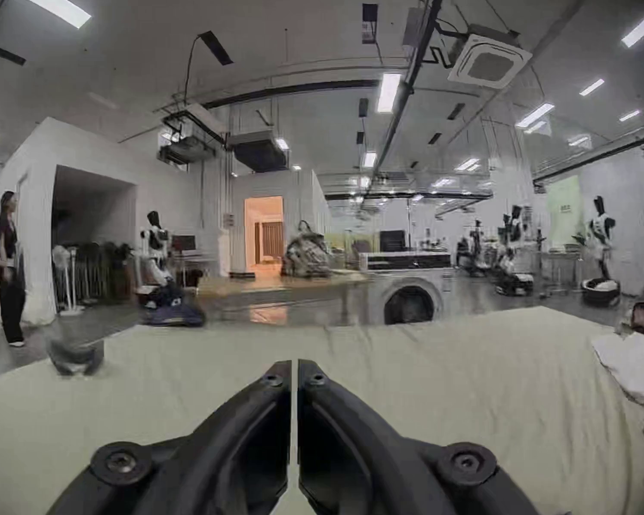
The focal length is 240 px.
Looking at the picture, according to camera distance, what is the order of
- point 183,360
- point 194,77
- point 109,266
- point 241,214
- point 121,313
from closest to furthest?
point 183,360, point 121,313, point 109,266, point 194,77, point 241,214

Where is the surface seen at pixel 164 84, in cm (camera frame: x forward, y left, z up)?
(417.7, 373.1, 436.2)

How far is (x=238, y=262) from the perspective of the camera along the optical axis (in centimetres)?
661.1

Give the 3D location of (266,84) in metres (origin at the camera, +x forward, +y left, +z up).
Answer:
(4.820, 1.206, 4.170)

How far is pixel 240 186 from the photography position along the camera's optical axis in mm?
6590

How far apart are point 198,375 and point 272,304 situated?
601mm

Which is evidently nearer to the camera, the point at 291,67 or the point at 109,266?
the point at 109,266

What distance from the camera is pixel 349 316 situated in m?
1.57

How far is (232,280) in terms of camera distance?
1.32 m

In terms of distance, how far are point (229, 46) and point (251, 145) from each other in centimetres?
240.0

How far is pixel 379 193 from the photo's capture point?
8.34 m

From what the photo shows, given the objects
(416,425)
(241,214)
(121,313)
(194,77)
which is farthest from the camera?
(241,214)

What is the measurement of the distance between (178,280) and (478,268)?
760.9cm

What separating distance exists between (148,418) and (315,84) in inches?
186.07

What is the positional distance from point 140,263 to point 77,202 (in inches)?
115.88

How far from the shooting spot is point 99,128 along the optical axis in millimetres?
4044

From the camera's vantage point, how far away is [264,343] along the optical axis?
0.81 m

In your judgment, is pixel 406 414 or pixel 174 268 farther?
pixel 174 268

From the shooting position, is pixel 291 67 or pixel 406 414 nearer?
pixel 406 414

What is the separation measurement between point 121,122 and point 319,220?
6.86 m

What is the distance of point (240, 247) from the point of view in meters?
6.62

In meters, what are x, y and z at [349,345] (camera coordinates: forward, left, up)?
(0.806, -0.101, -0.302)

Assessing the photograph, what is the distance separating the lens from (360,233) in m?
8.20
